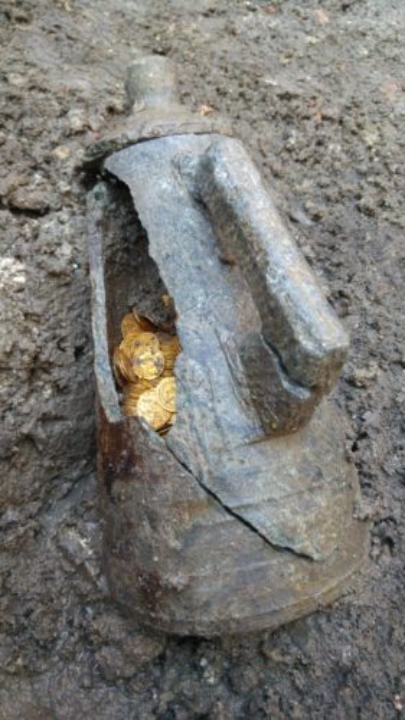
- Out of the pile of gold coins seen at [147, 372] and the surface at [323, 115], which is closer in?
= pile of gold coins seen at [147, 372]
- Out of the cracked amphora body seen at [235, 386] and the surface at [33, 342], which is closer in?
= cracked amphora body seen at [235, 386]
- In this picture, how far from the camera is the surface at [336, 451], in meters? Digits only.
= 0.553
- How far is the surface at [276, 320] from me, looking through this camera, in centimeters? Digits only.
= 51.1
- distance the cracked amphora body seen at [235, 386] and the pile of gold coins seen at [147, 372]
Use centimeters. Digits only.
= 7.7
